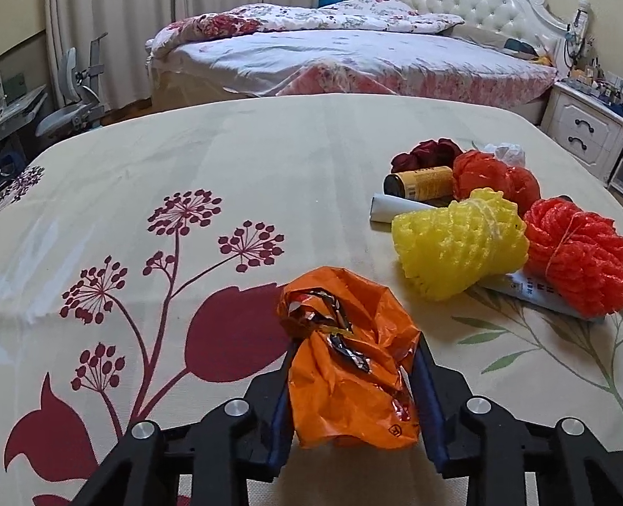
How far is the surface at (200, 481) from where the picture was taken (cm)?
5.2 centimetres

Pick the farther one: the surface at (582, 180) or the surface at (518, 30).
the surface at (518, 30)

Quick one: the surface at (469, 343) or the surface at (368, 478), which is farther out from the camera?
the surface at (469, 343)

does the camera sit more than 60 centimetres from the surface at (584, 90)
yep

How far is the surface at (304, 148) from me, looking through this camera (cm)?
28.2 centimetres

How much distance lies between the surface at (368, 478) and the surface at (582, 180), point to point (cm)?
36.4 centimetres

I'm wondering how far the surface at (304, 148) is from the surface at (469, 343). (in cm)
21.6 centimetres

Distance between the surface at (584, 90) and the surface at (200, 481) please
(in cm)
215.0 centimetres

